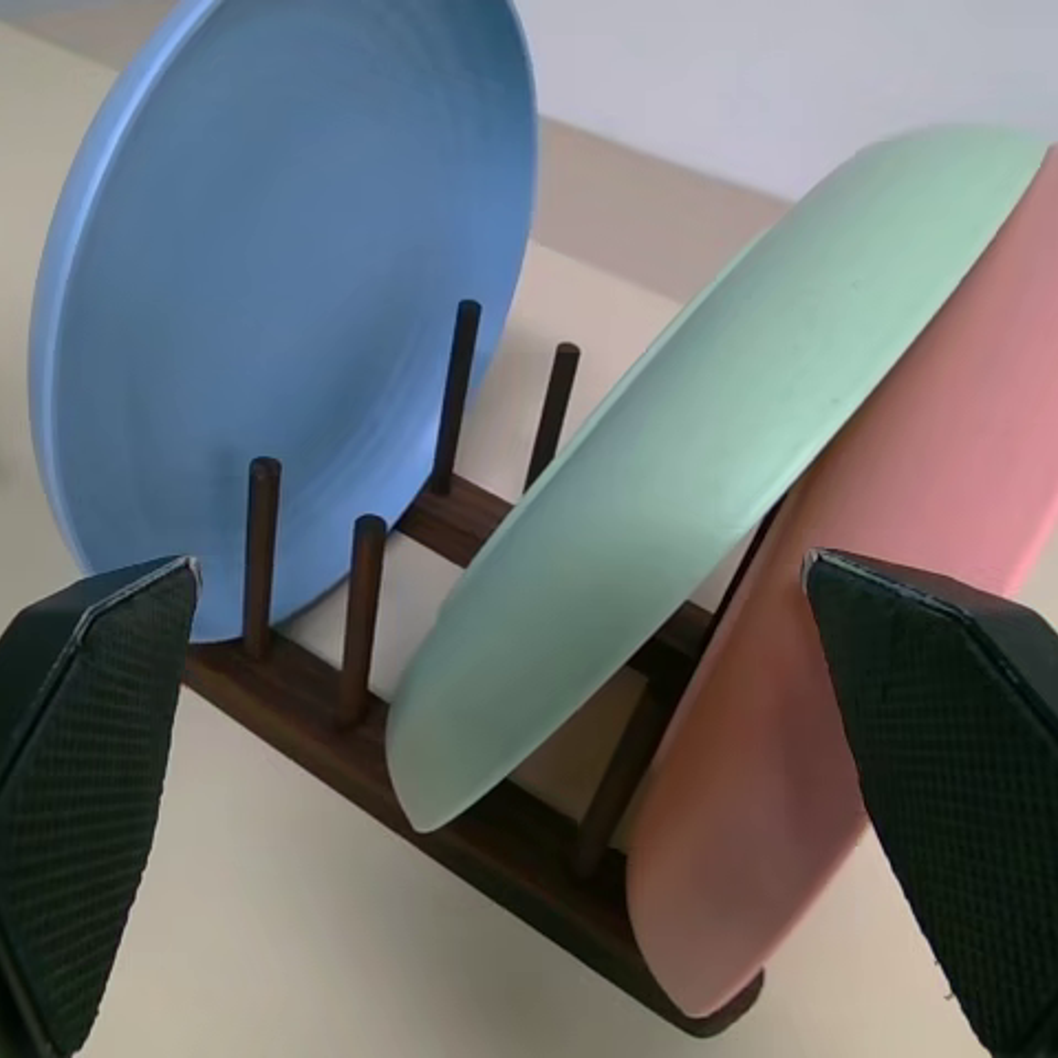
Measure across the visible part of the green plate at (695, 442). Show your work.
Real span ~ 15.1 cm
Endpoints: (393, 775), (981, 128)
Span in the image = sqrt((981 - 393)**2 + (775 - 128)**2) = 874 px
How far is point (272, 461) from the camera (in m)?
0.223
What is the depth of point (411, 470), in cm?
32.8
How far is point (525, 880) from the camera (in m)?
0.228
